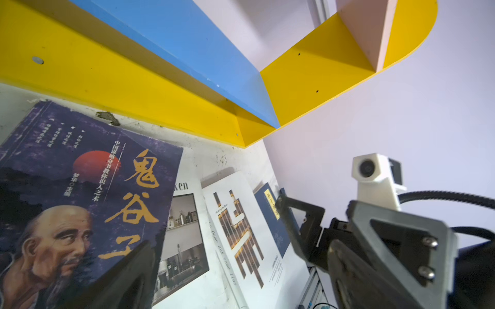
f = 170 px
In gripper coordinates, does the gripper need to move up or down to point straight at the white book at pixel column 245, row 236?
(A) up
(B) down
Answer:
(B)
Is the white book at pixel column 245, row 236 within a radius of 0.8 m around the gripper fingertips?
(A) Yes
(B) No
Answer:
(A)
